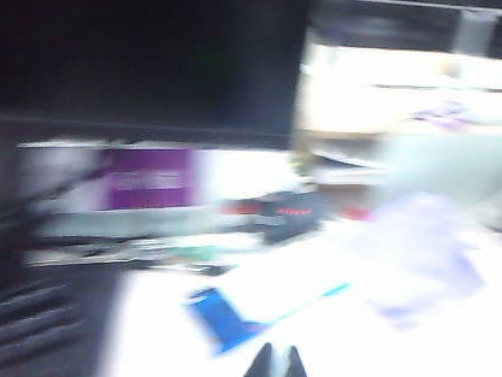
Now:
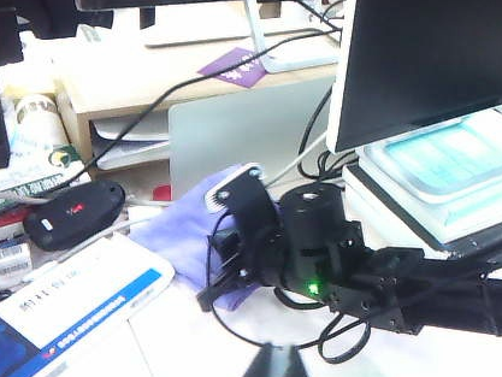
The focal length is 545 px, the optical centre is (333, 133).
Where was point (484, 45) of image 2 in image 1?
out of view
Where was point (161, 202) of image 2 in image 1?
[357, 222]
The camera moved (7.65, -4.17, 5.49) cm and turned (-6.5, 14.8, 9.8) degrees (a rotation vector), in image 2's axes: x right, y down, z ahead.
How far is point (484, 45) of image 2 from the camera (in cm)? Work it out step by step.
Same point in image 1: out of view, so can't triangulate
Estimated depth ~ 61.3 cm
